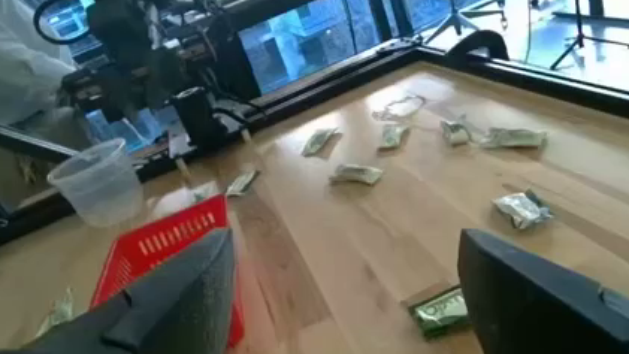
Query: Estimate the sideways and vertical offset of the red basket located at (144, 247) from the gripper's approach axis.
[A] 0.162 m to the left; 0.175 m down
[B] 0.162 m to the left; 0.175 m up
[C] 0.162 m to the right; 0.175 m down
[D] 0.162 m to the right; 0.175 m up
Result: [A]
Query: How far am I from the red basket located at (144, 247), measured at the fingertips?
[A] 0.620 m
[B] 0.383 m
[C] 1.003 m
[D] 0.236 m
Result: [B]
